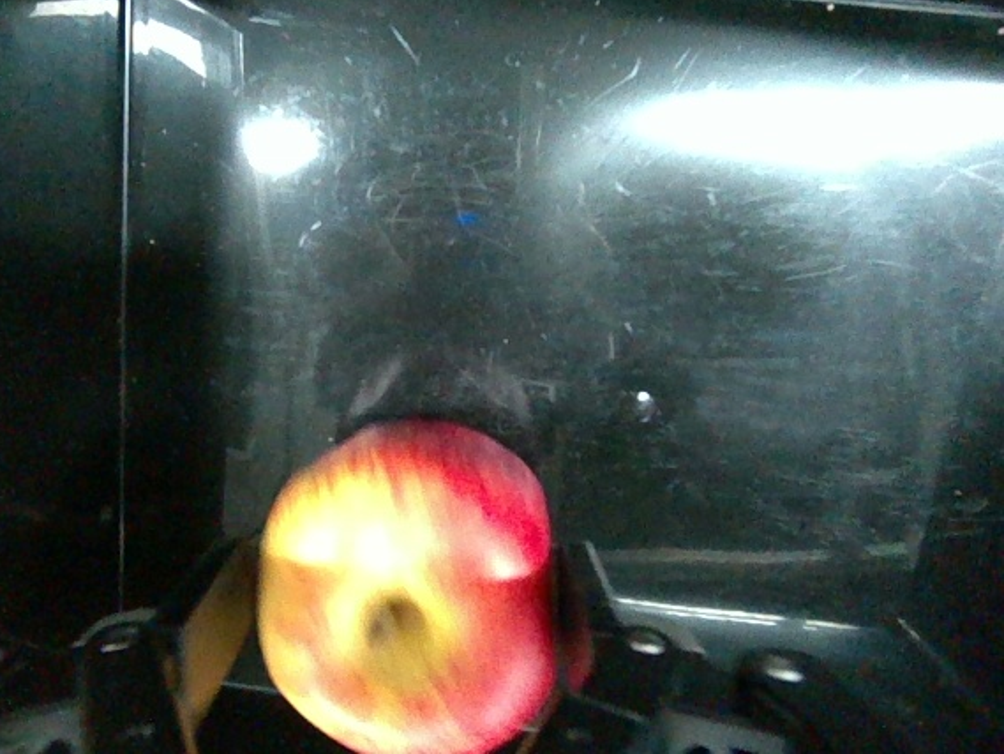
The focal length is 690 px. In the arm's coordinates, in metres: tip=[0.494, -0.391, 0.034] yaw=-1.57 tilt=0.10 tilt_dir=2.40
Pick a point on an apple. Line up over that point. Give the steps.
Apple: pixel (406, 620)
Where the gripper would land: (402, 596)
Offset right in the picture ≈ 0.005 m
Offset up in the picture ≈ 0.012 m (measured in the arm's xy plane; from this camera angle, the point appears below the landing spot)
Picture right, in the arm's axes = (cos(yaw), sin(yaw)) = (cos(-1.57), sin(-1.57)) = (0.001, -1.000)
Picture up, in the arm's axes = (-sin(yaw), cos(yaw)) = (1.000, 0.001)
Move = offset right × picture right + offset up × picture up = 0.005 × (0.001, -1.000) + 0.012 × (1.000, 0.001) = (0.012, -0.005) m
New position = tip + move = (0.494, -0.391) + (0.012, -0.005) = (0.506, -0.396) m
Distance to move = √(0.012² + (-0.005)²) = 0.013 m
Lined up before the move (within 0.02 m)? 0.013 < 0.02, so yes
